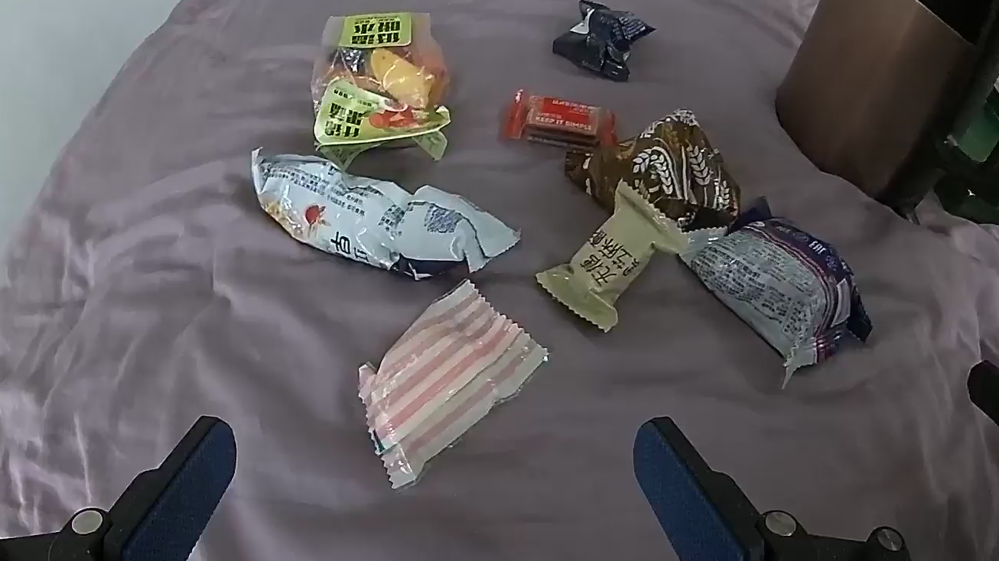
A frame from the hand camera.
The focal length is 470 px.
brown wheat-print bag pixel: (667, 167)
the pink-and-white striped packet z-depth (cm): 17
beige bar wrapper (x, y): (613, 258)
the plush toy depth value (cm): Not visible
